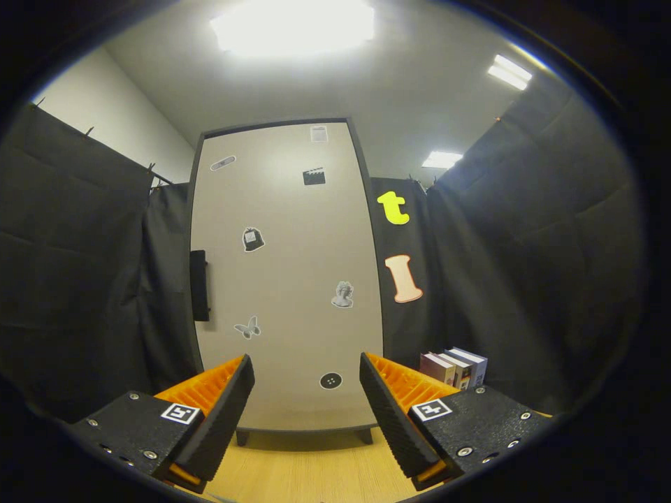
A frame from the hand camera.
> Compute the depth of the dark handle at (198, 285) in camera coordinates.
approximately 35.0 centimeters
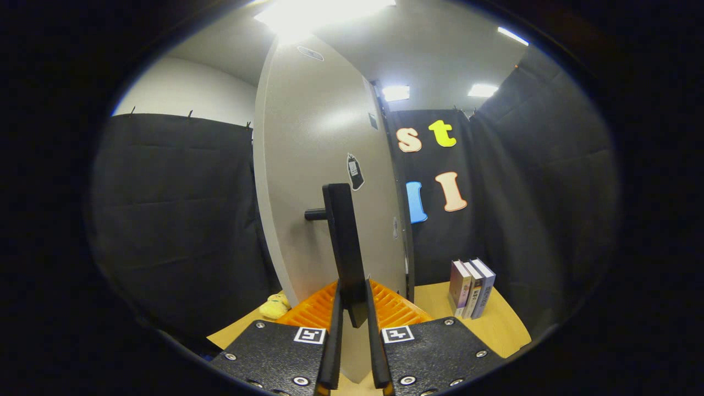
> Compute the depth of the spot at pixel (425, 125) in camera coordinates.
approximately 115.1 centimeters
